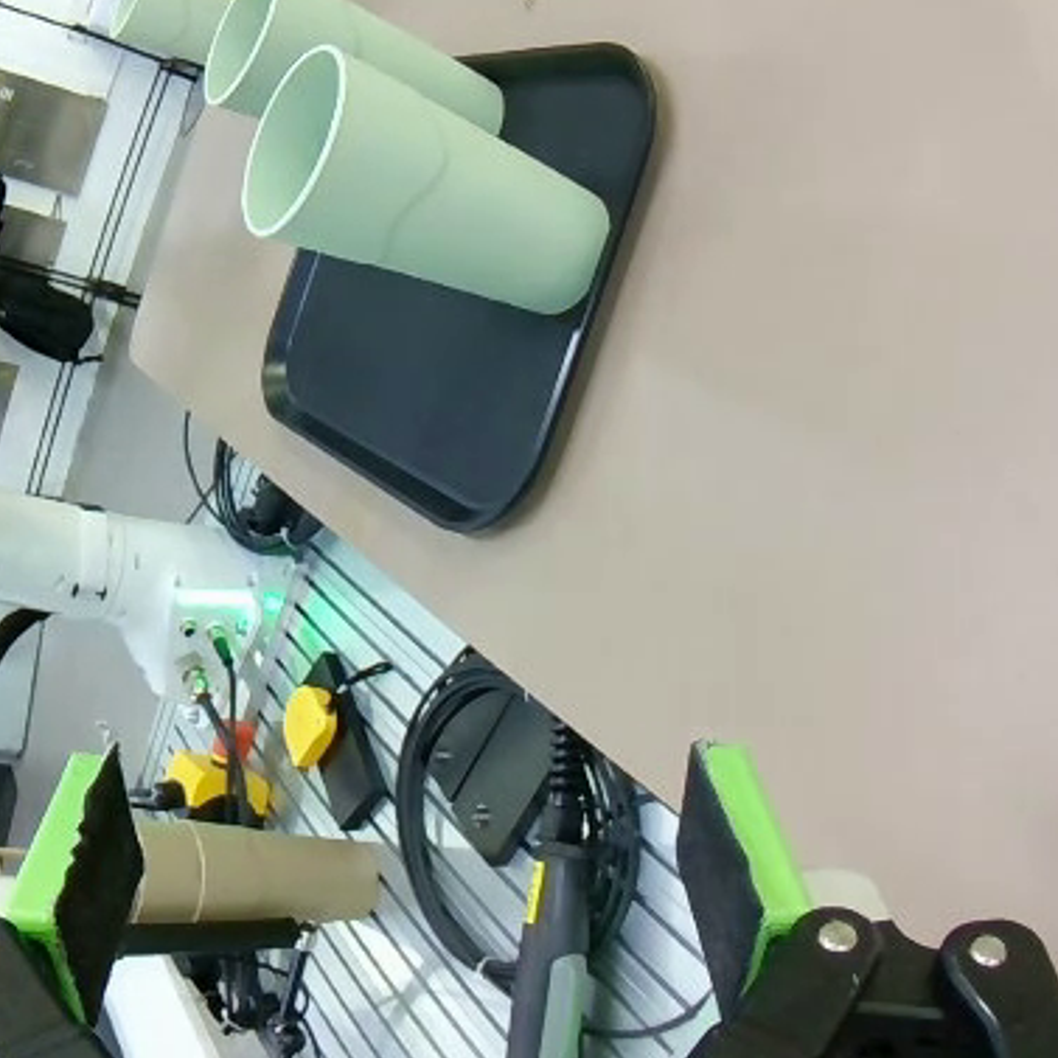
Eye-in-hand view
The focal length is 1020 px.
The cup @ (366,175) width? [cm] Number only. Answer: 7
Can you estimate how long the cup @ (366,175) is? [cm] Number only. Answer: 17
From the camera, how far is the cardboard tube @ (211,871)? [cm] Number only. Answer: 69
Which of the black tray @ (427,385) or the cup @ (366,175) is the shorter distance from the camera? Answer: cup
